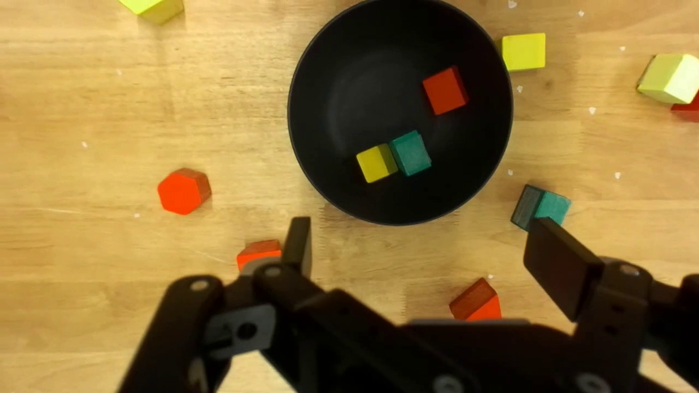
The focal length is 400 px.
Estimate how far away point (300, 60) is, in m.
0.30
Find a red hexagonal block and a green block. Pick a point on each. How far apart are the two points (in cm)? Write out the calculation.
Red hexagonal block: pixel (182, 191), depth ≈ 35.0 cm
Green block: pixel (411, 153), depth ≈ 34.2 cm
Gap in the image plane ≈ 20.2 cm
Depth gap = 35.0 − 34.2 = 0.8 cm
Straight-line distance = √(gap in the image plane² + depth gap²) = √(20.2² + 0.8²) = 20.2 cm
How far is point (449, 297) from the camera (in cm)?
40.9
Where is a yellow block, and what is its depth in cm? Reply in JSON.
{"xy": [375, 164], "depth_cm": 36.4}
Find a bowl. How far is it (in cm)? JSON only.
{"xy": [360, 71], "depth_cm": 35.3}
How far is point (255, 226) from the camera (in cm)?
38.9
